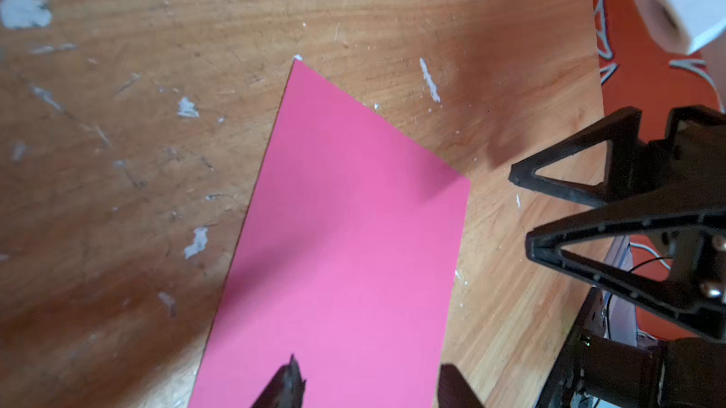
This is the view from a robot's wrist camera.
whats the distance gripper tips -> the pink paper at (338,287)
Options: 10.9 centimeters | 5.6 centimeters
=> 5.6 centimeters
